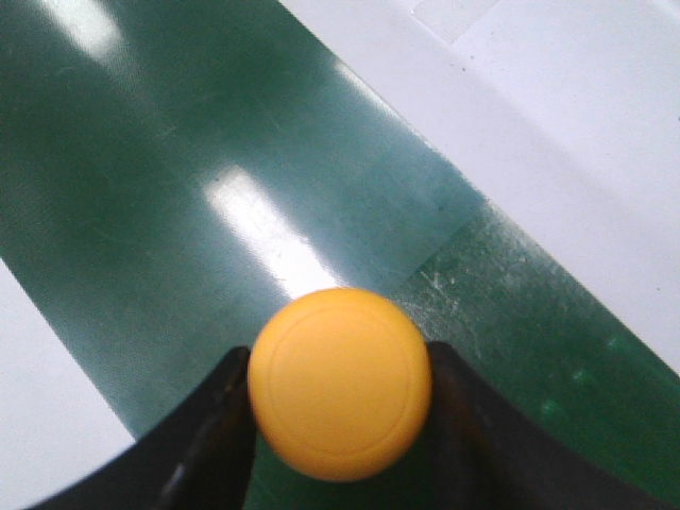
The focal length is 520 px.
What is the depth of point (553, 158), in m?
0.268
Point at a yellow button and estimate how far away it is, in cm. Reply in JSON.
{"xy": [341, 381], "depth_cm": 10.1}
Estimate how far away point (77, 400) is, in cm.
25.7
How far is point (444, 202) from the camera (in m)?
0.193
